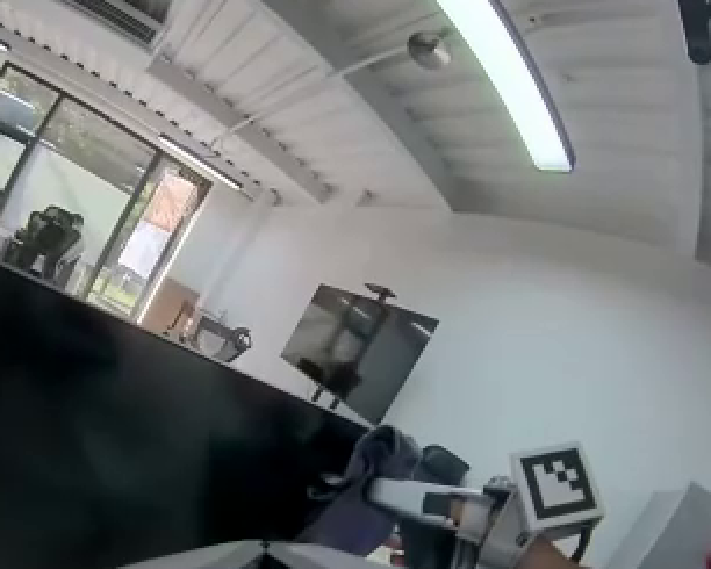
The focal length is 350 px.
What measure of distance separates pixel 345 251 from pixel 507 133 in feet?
6.210

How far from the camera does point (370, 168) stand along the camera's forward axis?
11.503 feet

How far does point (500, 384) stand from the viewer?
2132 millimetres

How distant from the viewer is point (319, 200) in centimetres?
439.2

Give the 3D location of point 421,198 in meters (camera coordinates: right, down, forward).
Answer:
(0.619, -0.798, 3.440)

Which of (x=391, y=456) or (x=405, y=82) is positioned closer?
(x=391, y=456)

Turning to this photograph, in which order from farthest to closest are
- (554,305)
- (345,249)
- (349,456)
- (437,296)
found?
1. (345,249)
2. (437,296)
3. (554,305)
4. (349,456)

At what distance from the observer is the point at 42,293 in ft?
0.416

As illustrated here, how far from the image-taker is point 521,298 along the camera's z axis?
236.3 cm

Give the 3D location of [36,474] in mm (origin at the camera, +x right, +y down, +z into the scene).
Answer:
(-162, 92, 113)

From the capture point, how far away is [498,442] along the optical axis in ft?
6.358

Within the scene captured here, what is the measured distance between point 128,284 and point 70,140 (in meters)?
2.265

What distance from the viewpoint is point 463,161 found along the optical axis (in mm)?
2738

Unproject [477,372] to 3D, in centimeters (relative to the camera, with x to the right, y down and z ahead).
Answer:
(79.8, 53.5, 225.9)

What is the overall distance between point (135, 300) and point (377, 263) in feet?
12.247

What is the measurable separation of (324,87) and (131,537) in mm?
3044

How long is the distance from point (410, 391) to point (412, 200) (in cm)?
192.0

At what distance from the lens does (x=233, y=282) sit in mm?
4857

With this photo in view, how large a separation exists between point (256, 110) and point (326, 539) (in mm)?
3802

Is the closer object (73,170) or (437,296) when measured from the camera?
(437,296)

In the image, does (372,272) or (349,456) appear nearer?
(349,456)

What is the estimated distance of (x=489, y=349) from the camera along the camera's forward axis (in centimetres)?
230.1

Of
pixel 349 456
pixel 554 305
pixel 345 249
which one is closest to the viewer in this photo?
pixel 349 456
